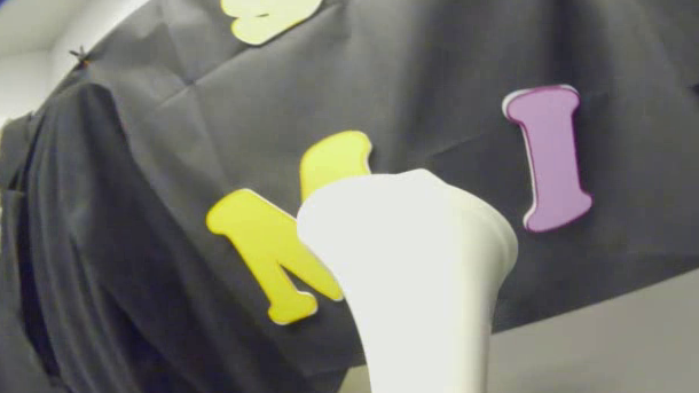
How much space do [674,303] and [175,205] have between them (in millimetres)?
881

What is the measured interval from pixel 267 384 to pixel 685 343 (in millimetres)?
397

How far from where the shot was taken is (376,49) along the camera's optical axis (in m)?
0.622

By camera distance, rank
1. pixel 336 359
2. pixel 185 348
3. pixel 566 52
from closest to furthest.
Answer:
pixel 185 348
pixel 566 52
pixel 336 359

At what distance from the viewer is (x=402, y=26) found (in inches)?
23.64

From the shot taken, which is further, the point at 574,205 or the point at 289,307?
the point at 289,307

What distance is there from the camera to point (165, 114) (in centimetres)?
74.6

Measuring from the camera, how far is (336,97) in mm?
655

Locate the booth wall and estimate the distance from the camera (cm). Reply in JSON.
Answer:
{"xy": [425, 65], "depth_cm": 60.7}

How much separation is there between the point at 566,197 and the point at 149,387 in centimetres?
70.2

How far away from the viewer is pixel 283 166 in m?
0.691

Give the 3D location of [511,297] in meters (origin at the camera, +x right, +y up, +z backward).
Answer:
(0.320, -0.225, -0.657)

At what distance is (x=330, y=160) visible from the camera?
0.670 meters

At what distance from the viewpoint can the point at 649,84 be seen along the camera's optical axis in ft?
1.504

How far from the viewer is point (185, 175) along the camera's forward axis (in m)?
0.745

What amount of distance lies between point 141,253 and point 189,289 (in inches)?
2.34

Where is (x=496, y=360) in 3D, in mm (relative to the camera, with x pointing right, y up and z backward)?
(147, -190, -319)

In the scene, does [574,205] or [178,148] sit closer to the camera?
[574,205]
